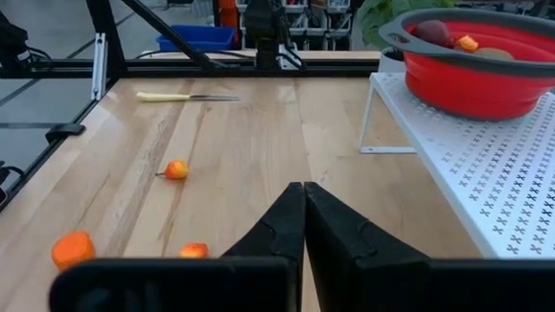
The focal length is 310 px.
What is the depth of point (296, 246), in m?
0.062
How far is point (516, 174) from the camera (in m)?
0.267
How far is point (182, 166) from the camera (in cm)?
44.9
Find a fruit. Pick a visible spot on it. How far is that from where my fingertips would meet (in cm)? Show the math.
Where the fingertips would meet: at (302, 192), depth ~ 10.9 cm
Fruit: at (430, 30), depth ~ 37.0 cm
Forward = object depth - fingertip depth = 37.0 - 10.9 = 26.1 cm
Right of the fingertips ~ 18.1 cm
Down from the fingertips ~ -15.2 cm
Straight-line distance = sqrt(forward**2 + right**2 + down**2) = sqrt(26.1**2 + 18.1**2 + (-15.2)**2) = 35.2 cm
